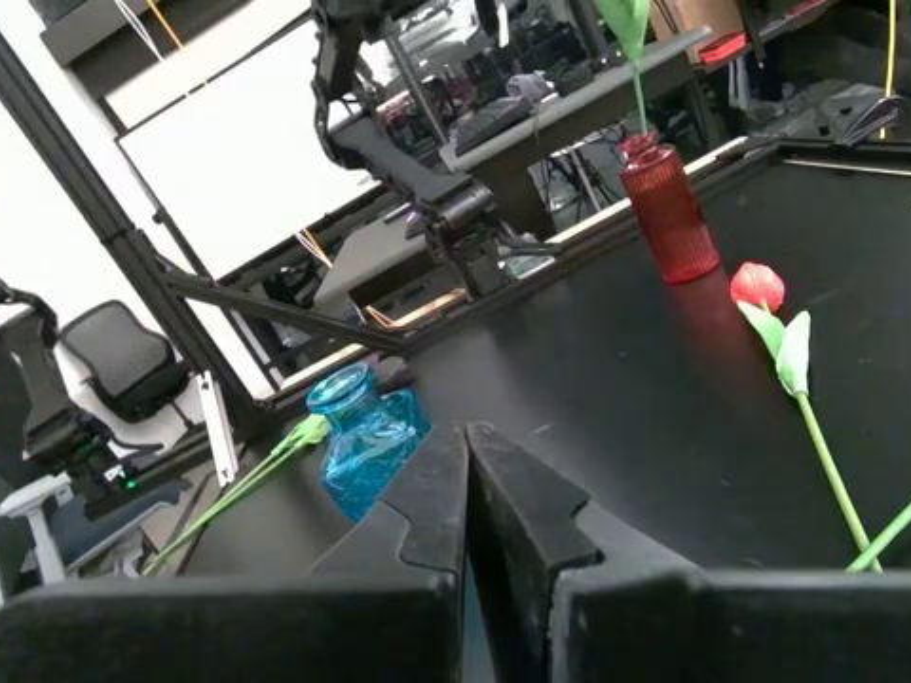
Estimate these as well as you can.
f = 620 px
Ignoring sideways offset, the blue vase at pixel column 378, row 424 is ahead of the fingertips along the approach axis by 24.5 centimeters.
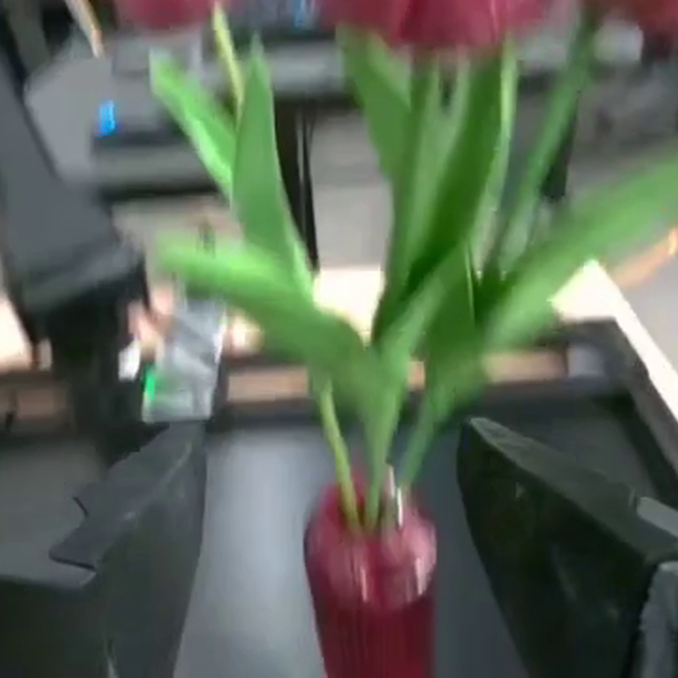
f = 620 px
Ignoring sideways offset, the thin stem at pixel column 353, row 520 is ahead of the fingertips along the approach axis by 9.3 centimeters.
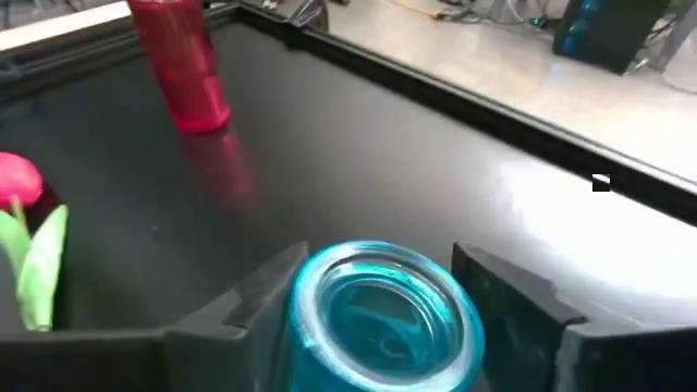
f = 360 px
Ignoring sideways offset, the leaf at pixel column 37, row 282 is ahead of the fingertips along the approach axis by 8.1 centimeters.
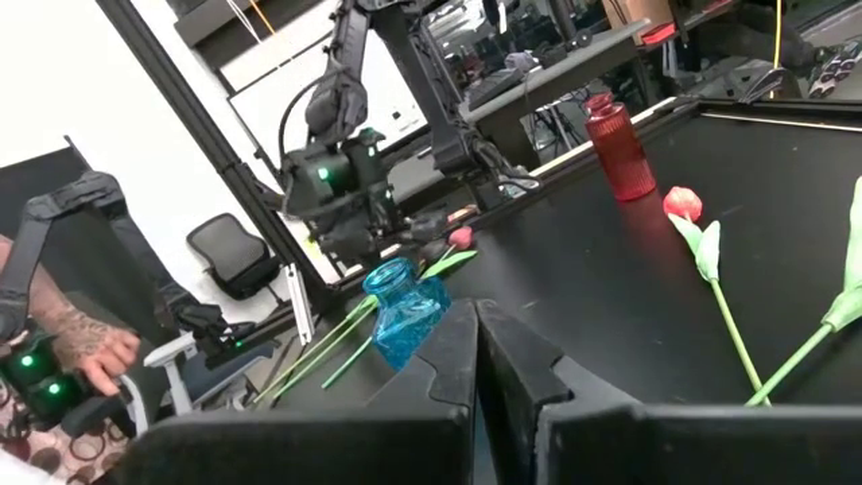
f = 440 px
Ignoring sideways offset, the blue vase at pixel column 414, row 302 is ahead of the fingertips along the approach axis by 24.4 centimeters.
